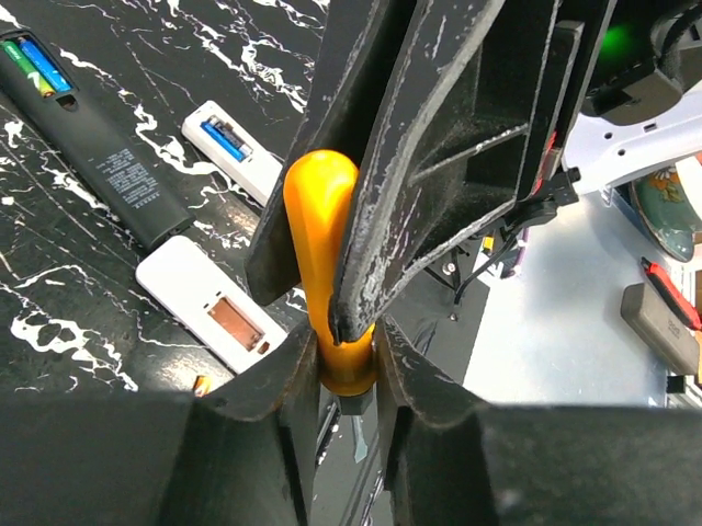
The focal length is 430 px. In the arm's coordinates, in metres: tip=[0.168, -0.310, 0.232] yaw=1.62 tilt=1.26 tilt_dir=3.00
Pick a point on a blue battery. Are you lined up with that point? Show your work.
Blue battery: at (47, 70)
Going straight down, the gripper lands at: (206, 373)
Gap right in the picture ≈ -0.145 m
Gap up in the picture ≈ 0.204 m
Picture right, in the arm's axes = (cos(yaw), sin(yaw)) = (cos(1.62), sin(1.62)) = (-0.049, 0.999)
Picture up, in the arm's axes = (-sin(yaw), cos(yaw)) = (-0.999, -0.049)
Move = gap right × picture right + gap up × picture up = -0.145 × (-0.049, 0.999) + 0.204 × (-0.999, -0.049) = (-0.197, -0.155) m
New position = tip + move = (0.168, -0.310) + (-0.197, -0.155) = (-0.029, -0.465) m
Length of the move = √((-0.197)² + (-0.155)²) = 0.251 m
Lined up (within 0.02 m)? 0.251 ≥ 0.02, so no
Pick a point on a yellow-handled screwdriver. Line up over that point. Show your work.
Yellow-handled screwdriver: at (320, 181)
Going straight down, the gripper lands at: (206, 373)
Gap right in the picture ≈ -0.040 m, ignoring height (the point only appears right of the landing spot because of the viewpoint)
Gap up in the picture ≈ 0.012 m
Picture right, in the arm's axes = (cos(yaw), sin(yaw)) = (cos(1.62), sin(1.62)) = (-0.049, 0.999)
Picture up, in the arm's axes = (-sin(yaw), cos(yaw)) = (-0.999, -0.049)
Move = gap right × picture right + gap up × picture up = -0.040 × (-0.049, 0.999) + 0.012 × (-0.999, -0.049) = (-0.010, -0.041) m
New position = tip + move = (0.168, -0.310) + (-0.010, -0.041) = (0.158, -0.351) m
Length of the move = √((-0.010)² + (-0.041)²) = 0.042 m
Already lined up (within 0.02 m)? 0.042 ≥ 0.02, so no
